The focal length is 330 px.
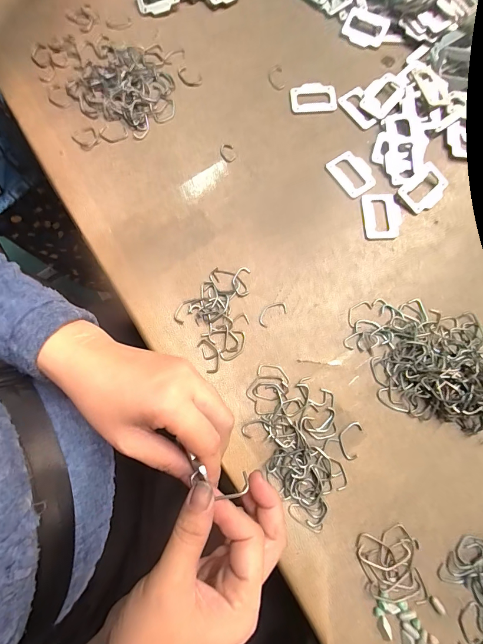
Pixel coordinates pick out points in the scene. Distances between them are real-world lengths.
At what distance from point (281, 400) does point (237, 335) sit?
0.08 m

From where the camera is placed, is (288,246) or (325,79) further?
(325,79)

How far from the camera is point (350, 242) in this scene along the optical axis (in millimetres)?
348

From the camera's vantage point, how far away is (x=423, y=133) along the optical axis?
0.37 m

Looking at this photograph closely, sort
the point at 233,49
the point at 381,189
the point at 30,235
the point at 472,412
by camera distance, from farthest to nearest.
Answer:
the point at 30,235, the point at 233,49, the point at 381,189, the point at 472,412

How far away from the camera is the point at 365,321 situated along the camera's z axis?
1.081 ft

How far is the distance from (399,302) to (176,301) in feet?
0.74

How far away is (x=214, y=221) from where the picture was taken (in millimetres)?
357

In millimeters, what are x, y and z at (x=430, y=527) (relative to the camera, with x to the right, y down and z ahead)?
(165, 180, 289)

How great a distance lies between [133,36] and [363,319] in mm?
440

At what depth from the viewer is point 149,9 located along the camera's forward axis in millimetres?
416

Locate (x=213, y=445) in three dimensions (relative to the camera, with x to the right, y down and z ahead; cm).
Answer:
(-1.7, 7.8, 20.7)

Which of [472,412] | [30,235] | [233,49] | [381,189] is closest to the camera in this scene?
[472,412]

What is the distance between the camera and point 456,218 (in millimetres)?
356

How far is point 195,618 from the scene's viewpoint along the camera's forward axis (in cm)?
16.9

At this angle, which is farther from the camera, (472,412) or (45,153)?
(45,153)

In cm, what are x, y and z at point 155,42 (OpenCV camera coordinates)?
(-10.5, -34.2, 40.4)

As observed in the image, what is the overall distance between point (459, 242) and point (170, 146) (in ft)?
1.09

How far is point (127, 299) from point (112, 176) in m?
0.14

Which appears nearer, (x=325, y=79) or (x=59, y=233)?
(x=325, y=79)

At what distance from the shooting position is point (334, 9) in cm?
41.9

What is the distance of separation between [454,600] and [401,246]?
321 millimetres

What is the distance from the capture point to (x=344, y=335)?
32.7 cm
